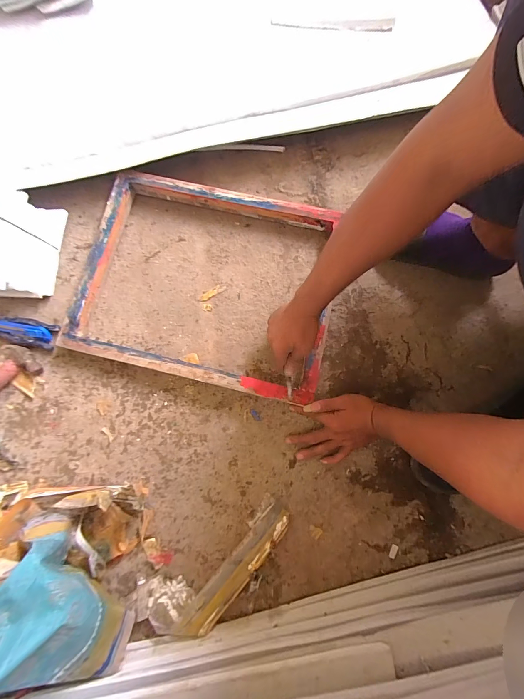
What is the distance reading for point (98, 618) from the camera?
411 mm

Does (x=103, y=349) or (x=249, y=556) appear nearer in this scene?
(x=249, y=556)

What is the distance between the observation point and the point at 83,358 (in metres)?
0.585

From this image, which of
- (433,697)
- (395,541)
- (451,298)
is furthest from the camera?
(451,298)

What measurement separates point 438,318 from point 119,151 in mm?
731

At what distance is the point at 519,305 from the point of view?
1.845ft

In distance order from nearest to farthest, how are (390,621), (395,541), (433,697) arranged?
1. (433,697)
2. (390,621)
3. (395,541)

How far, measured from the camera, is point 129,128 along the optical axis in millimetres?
599

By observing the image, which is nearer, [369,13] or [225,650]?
[225,650]

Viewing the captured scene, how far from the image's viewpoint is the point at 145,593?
1.607 ft

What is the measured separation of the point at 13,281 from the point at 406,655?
2.892 ft

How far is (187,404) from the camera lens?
569 millimetres

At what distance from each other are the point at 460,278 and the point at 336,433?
0.398 meters

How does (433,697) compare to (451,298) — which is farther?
(451,298)

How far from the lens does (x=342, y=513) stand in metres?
0.526

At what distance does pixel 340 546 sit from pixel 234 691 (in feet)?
0.784

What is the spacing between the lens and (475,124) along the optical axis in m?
0.250

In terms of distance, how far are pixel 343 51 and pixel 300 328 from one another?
66.1 cm

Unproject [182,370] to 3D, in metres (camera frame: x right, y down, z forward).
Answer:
(-0.147, 0.040, 0.545)

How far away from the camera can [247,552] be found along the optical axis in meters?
0.491

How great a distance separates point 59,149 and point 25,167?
8.0 cm

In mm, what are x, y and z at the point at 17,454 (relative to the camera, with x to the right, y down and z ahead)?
(-456, 195, 549)

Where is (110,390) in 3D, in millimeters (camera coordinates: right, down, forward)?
(-296, 81, 575)
